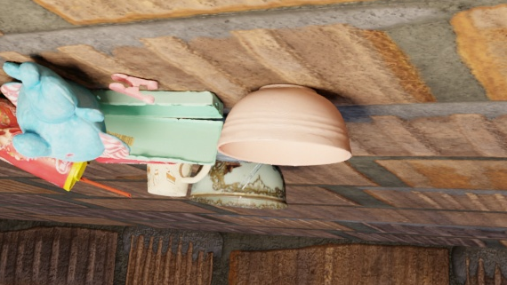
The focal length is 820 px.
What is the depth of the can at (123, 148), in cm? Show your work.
Opposite edges: (102, 152), (181, 162)
Actual size ~ 11.0 cm
Size in the image = sqrt((181 - 102)**2 + (162 - 152)**2) = 80 px
Distance = focal length * actual size / size in the image = 820 * 11.0 / 80 = 112.8 cm
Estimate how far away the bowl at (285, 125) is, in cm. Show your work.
Opposite edges: (220, 134), (348, 134)
Actual size ~ 14.8 cm
Size in the image = 348 - 220 = 128 px
Distance = focal length * actual size / size in the image = 820 * 14.8 / 128 = 94.8 cm
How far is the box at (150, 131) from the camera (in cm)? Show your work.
Opposite edges: (104, 122), (223, 125)
Actual size ~ 15.1 cm
Size in the image = sqrt((223 - 104)**2 + (125 - 122)**2) = 119 px
Distance = focal length * actual size / size in the image = 820 * 15.1 / 119 = 104.1 cm
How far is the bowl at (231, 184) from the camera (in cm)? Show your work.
Opposite edges: (191, 186), (285, 191)
Actual size ~ 15.3 cm
Size in the image = sqrt((285 - 191)**2 + (191 - 186)**2) = 94 px
Distance = focal length * actual size / size in the image = 820 * 15.3 / 94 = 133.5 cm
